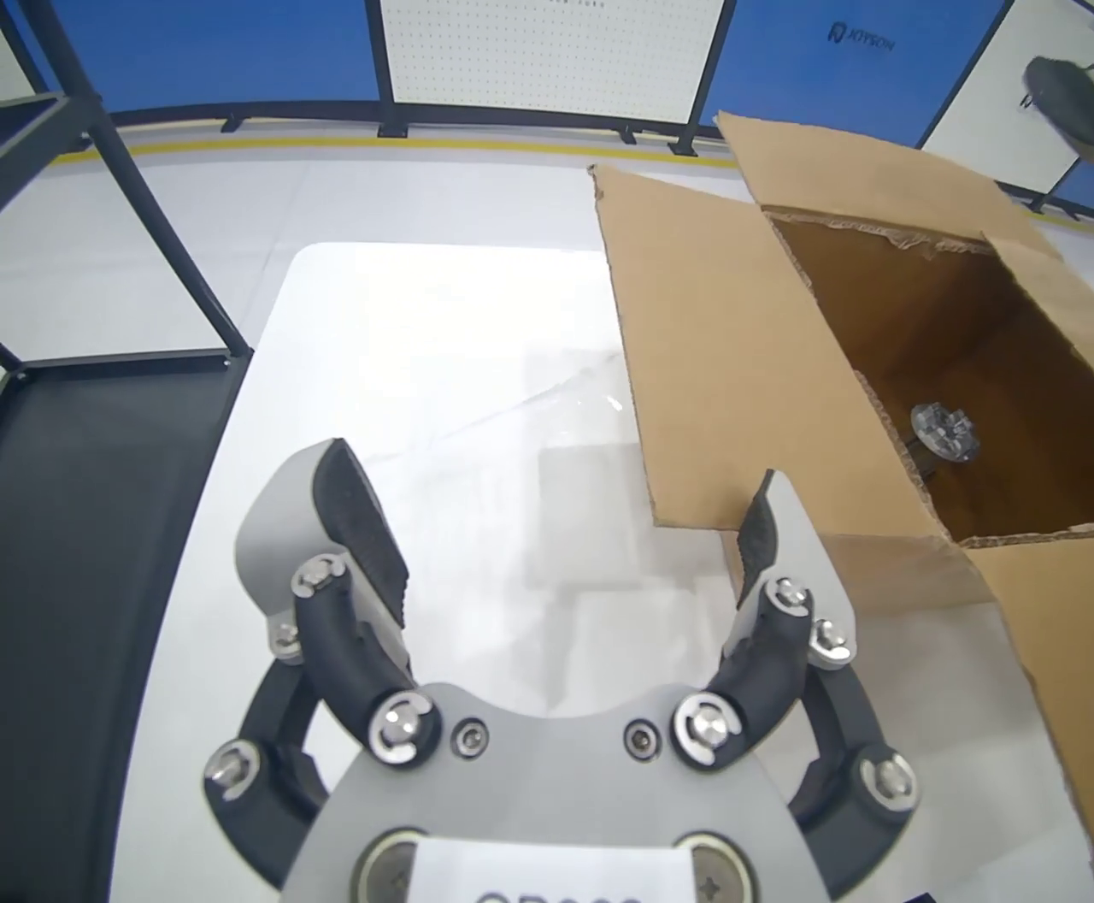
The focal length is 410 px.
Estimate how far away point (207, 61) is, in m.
1.570
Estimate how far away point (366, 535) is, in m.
0.100
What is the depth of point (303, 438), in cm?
31.9
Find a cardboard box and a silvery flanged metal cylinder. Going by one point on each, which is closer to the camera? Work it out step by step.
Cardboard box: at (788, 330), depth ~ 18.8 cm
Silvery flanged metal cylinder: at (944, 433), depth ~ 31.0 cm
Comparison: 18.8 < 31.0
Closer: cardboard box
